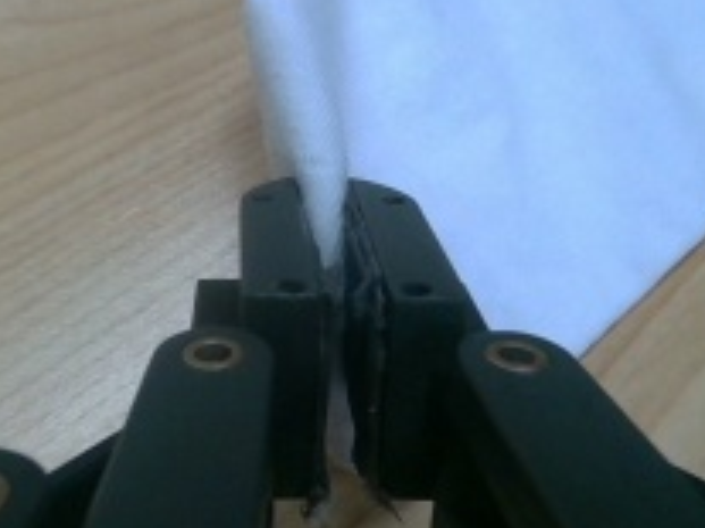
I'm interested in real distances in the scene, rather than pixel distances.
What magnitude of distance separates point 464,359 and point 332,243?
31 millimetres

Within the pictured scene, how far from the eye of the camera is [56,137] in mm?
123

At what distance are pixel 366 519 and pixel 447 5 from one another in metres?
0.093

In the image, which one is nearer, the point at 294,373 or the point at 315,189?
the point at 294,373

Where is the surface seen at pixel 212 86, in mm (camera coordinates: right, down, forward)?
(-26, -32, 133)

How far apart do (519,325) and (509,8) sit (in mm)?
66

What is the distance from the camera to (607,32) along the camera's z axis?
0.144 metres

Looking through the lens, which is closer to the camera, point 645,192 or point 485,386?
point 485,386

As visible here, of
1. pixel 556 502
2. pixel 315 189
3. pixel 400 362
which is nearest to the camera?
pixel 556 502

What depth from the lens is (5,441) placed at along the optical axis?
0.105 m

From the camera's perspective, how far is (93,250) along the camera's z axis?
11.8 centimetres

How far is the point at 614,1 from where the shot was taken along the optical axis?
0.487ft

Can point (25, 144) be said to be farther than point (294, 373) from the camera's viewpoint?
Yes

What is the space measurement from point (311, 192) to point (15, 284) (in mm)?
51

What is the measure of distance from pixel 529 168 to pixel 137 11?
0.077 m

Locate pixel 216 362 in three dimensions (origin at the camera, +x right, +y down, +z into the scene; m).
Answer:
(-0.014, 0.010, 0.075)

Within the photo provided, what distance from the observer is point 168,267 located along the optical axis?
11.9cm

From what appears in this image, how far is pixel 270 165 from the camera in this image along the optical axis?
4.70 inches

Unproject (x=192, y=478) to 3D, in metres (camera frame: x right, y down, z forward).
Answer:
(-0.013, 0.018, 0.060)

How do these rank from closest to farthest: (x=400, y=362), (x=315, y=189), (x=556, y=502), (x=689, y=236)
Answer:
(x=556, y=502) → (x=400, y=362) → (x=315, y=189) → (x=689, y=236)

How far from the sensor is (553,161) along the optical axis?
12.8 centimetres

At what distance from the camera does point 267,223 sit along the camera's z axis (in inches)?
3.80
